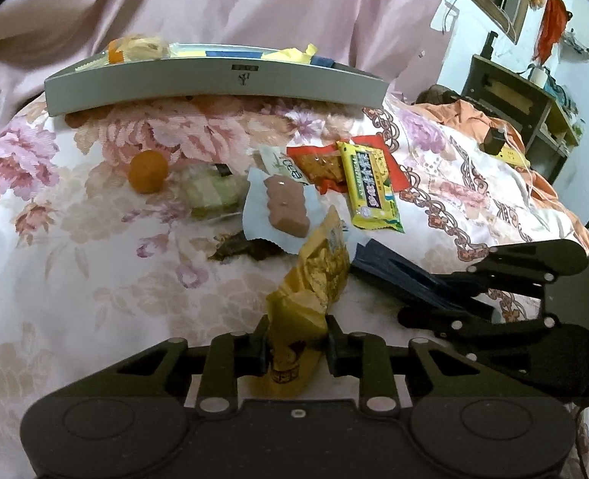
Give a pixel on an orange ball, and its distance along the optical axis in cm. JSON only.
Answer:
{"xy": [148, 176], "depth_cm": 20.4}

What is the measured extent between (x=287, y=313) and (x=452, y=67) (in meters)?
1.186

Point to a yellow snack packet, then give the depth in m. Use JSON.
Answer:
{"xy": [318, 266], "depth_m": 0.143}

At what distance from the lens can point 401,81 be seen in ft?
2.504

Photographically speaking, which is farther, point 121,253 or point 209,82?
point 209,82

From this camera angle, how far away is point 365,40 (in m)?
0.584

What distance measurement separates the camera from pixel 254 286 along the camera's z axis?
18.1 centimetres

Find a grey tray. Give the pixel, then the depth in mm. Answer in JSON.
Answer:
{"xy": [219, 87], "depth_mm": 216}

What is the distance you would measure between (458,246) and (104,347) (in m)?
0.317

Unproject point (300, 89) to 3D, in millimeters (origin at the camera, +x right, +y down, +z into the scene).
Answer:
(5, -143, 244)

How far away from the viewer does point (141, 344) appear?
5.13 inches

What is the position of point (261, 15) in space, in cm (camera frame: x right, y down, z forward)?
(-6.7, -44.7, 43.4)

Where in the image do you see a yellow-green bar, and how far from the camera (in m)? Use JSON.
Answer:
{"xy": [371, 186], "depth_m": 0.273}

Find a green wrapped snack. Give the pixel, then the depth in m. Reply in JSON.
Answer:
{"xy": [211, 189], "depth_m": 0.204}

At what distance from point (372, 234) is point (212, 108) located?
0.194m

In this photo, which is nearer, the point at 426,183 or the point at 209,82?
the point at 209,82

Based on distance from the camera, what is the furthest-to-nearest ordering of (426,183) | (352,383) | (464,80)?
1. (464,80)
2. (426,183)
3. (352,383)

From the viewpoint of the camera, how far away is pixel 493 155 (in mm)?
551

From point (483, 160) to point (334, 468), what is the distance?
68.3cm

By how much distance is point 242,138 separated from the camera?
27.4cm

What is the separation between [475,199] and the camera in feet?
1.105

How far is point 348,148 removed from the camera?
11.32 inches

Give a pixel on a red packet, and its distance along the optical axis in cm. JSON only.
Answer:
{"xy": [321, 166], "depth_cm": 28.3}
